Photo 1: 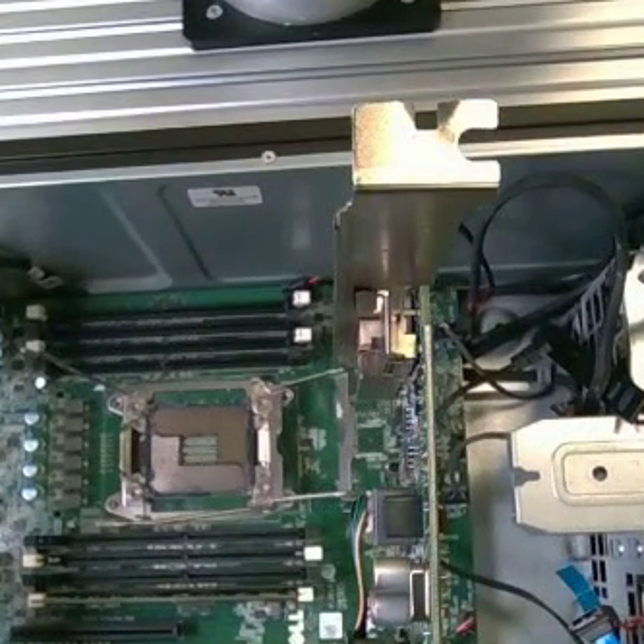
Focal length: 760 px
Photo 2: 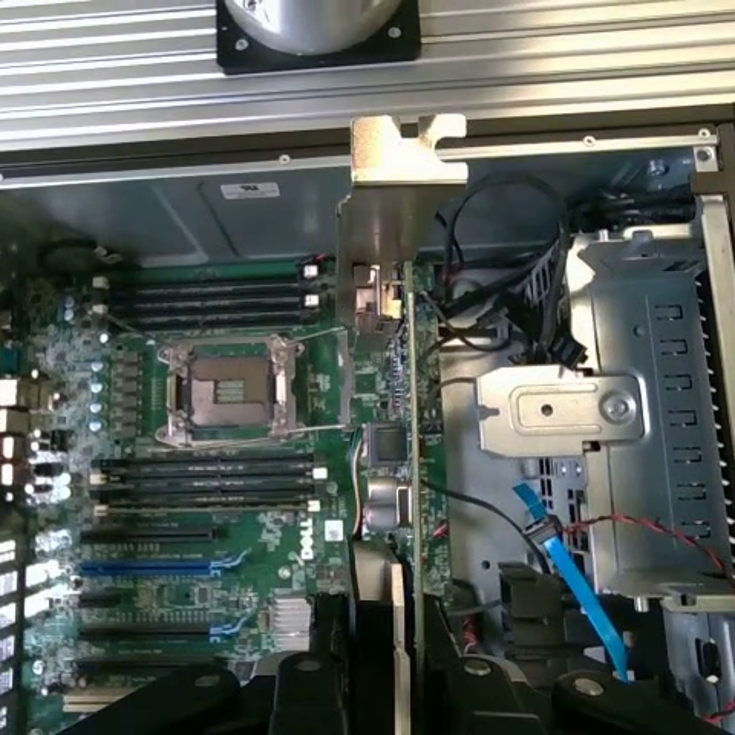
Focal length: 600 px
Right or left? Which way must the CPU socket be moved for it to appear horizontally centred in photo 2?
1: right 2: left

1

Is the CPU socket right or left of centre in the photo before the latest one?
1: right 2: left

2

